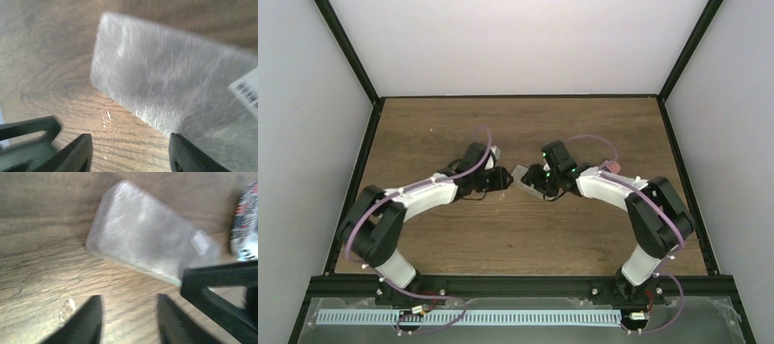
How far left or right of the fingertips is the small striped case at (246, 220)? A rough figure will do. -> 0.20 m to the right
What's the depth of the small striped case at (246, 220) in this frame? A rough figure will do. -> 0.28 m
